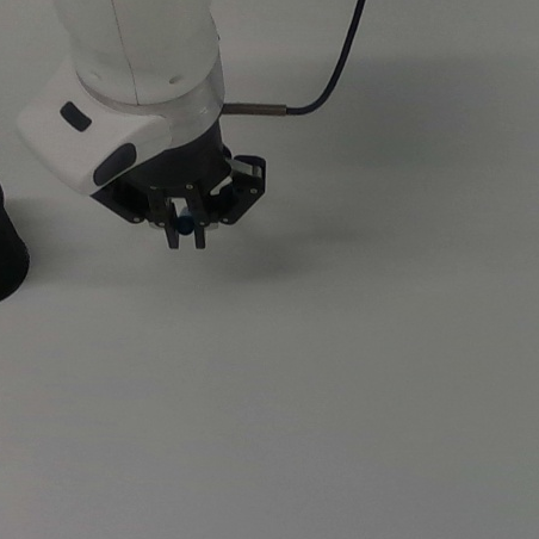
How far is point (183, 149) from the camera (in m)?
0.68
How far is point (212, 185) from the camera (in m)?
0.76
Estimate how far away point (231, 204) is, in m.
0.78
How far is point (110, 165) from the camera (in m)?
0.63
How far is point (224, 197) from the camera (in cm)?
80.0
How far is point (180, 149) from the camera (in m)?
0.68
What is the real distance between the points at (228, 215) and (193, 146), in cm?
11.4
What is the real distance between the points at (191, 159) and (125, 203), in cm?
10.8
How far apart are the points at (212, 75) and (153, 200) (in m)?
0.15
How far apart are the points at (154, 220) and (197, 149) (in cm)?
12.4
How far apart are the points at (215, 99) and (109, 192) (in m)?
0.15
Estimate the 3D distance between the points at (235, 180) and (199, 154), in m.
0.07
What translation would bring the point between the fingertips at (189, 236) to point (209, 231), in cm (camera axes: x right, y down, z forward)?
1.9, -0.2, -1.9
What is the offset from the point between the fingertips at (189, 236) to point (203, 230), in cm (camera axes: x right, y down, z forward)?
1.6, -0.1, -3.0
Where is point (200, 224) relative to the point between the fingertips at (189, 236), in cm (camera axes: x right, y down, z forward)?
1.6, -0.5, -4.0
